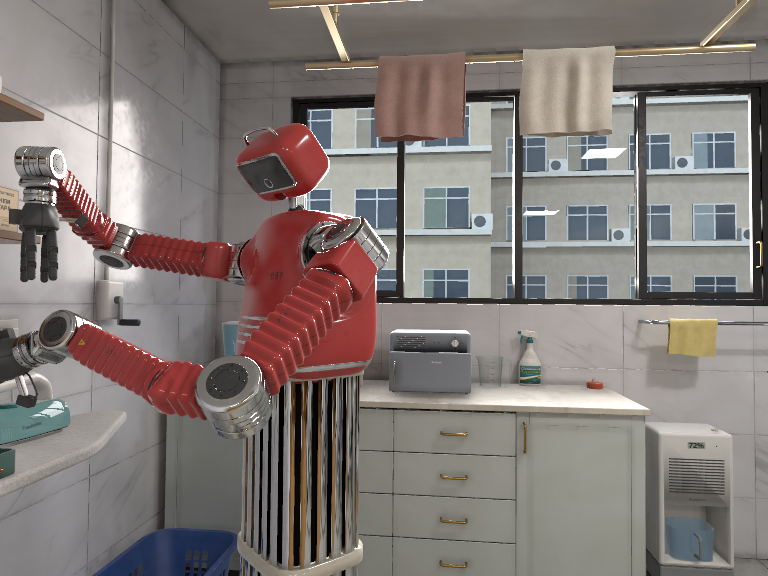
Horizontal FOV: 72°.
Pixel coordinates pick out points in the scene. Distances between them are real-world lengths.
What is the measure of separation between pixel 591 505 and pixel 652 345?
0.93 meters

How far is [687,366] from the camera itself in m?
2.57

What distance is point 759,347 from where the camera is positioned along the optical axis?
253.2 cm

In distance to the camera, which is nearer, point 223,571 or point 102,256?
point 102,256

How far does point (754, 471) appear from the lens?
251.8cm

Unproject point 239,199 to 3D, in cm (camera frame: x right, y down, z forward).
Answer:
(-78.0, -47.8, 284.8)

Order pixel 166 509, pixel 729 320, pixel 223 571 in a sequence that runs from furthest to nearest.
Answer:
pixel 729 320
pixel 166 509
pixel 223 571

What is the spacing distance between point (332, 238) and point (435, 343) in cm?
145.3

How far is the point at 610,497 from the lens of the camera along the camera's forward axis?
204.1 centimetres

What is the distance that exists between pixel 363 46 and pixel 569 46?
1039 mm

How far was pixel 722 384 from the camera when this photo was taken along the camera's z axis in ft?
8.35

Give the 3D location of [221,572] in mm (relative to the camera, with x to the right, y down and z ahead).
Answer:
(-601, 1052, 1952)

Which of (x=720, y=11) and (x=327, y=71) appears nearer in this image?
(x=720, y=11)

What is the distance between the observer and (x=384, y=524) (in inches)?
83.88

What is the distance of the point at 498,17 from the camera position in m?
2.40

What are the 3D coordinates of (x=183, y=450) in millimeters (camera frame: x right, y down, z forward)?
(-851, 690, 2240)

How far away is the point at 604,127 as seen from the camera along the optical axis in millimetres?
1581

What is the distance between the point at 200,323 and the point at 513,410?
158.2 centimetres

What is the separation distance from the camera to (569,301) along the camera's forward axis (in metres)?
2.67

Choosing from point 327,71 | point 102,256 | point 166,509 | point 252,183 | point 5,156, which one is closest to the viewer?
point 252,183

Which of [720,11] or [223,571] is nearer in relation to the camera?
[223,571]

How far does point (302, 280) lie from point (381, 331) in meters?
1.86

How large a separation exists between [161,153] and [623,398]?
2.25m
